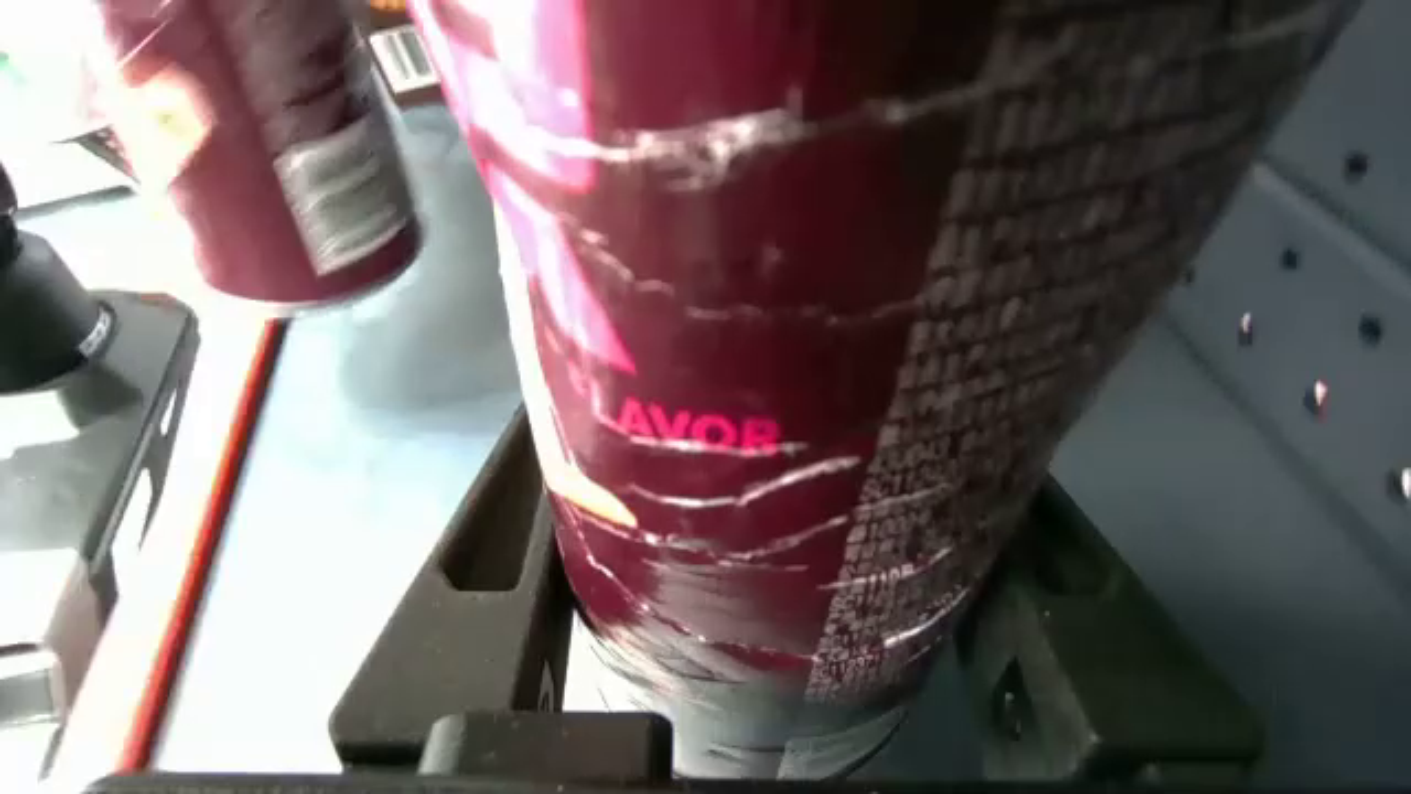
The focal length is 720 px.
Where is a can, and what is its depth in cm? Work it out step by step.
Pixel: (248, 111)
Endpoints: (138, 175), (381, 104)
Size in the image = √((381 − 138)² + (175 − 104)²) = 253 px
Actual size ≈ 5.7 cm
Depth = focal length × actual size / size in the image = 720 × 5.7 / 253 = 16.2 cm
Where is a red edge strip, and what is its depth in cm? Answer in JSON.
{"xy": [139, 742], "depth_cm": 17.4}
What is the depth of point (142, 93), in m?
0.151
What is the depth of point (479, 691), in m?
0.072
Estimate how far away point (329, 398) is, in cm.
24.3
